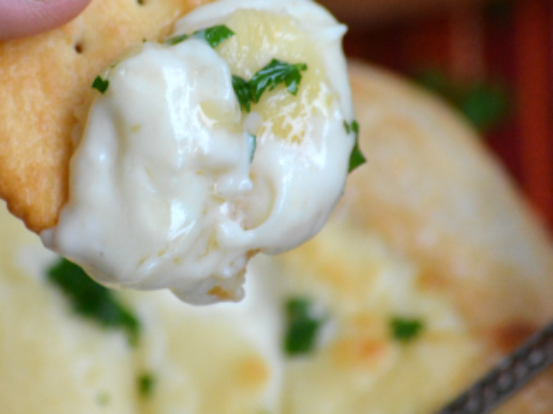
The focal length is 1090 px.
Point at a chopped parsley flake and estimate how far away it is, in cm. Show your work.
Position in the image: (93, 299)
Opposite edges: (52, 267), (138, 337)
Size in the image = √((138 − 52)² + (337 − 267)²) = 111 px
Actual size ≈ 1.7 cm
Depth = focal length × actual size / size in the image = 1090 × 1.7 / 111 = 16.7 cm
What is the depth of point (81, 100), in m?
0.123
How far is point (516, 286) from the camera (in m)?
0.180
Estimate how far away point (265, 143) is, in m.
0.121
